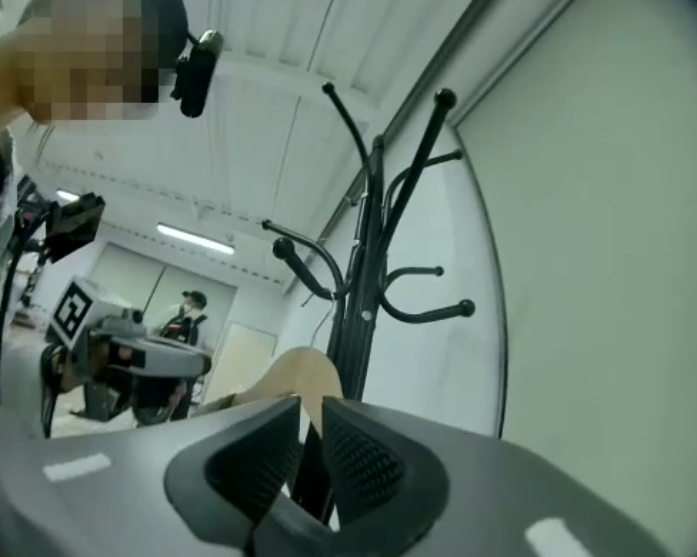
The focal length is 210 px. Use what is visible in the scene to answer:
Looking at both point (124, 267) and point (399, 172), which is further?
point (124, 267)

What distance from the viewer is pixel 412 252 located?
86.2 cm

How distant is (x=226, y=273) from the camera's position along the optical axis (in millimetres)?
4121

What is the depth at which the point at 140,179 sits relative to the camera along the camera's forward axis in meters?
1.93

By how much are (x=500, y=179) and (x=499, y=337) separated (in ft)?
1.82

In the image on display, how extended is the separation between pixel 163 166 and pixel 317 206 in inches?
74.06

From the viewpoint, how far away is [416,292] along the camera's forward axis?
75.7 cm

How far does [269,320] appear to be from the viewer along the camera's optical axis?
412.1cm

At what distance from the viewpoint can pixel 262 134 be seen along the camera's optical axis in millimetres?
1537

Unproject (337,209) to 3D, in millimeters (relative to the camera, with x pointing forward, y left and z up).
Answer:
(2078, 96, 680)

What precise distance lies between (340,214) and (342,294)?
2.06m

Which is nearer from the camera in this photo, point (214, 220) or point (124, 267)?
point (214, 220)

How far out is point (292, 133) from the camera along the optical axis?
1.52 metres

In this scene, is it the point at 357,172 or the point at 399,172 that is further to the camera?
the point at 357,172

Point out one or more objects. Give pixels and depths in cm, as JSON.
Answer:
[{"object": "rack", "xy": [359, 290], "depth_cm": 26.3}]

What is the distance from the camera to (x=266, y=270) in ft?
13.27

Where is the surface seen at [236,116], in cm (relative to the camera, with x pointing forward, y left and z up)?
(137.4, 84.5, 133.1)

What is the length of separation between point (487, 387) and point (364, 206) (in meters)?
0.52
